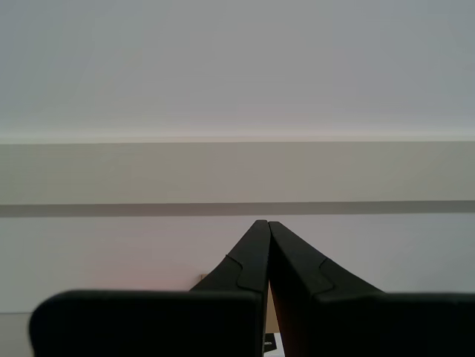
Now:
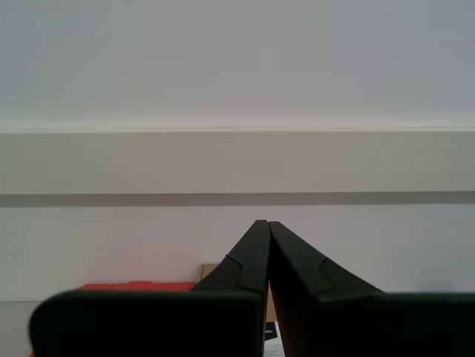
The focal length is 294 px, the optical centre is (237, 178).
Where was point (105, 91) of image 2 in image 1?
out of view
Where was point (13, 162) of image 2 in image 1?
out of view
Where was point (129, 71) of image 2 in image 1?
out of view
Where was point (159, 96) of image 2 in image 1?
out of view
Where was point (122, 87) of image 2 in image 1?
out of view
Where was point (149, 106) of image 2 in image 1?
out of view
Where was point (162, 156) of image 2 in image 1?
out of view
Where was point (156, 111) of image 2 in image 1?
out of view
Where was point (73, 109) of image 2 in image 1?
out of view
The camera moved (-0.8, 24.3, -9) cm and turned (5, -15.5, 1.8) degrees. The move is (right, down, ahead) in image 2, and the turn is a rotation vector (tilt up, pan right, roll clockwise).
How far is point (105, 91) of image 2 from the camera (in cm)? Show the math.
In image 1: out of view, so can't triangulate
Depth ≈ 31.3 cm
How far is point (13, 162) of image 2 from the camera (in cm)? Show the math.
In image 1: out of view, so can't triangulate
Depth ≈ 34.6 cm
